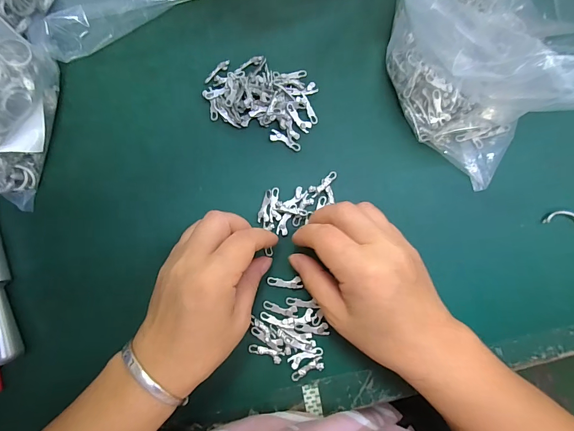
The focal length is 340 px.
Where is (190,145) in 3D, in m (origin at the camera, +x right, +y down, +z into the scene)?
(-0.082, -0.059, 0.284)

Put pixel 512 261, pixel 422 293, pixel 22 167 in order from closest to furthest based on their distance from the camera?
pixel 422 293 < pixel 22 167 < pixel 512 261

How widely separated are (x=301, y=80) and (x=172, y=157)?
5.07 inches

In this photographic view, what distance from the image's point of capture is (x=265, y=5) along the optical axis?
11.96 inches

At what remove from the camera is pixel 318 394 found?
275mm

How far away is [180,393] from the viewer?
0.213 metres

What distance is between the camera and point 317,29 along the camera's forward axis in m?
0.305

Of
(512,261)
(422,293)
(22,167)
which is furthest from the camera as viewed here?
(512,261)

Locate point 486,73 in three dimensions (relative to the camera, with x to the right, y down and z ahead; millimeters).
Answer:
(120, -86, 207)

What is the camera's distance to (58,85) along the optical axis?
0.281 meters

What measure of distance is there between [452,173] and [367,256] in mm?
140

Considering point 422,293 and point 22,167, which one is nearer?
point 422,293

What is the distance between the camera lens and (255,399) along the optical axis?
0.273 metres

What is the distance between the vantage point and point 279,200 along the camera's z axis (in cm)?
28.5

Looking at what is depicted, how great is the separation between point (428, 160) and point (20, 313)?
363 millimetres

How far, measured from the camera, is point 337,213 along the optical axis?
23.8 centimetres

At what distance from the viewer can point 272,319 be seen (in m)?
0.276

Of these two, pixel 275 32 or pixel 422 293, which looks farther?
pixel 275 32

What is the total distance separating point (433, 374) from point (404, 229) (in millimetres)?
115

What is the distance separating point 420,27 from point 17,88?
10.98 inches

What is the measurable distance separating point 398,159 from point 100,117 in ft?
0.852

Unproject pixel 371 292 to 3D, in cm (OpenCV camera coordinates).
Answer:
(5.1, 4.6, 20.8)
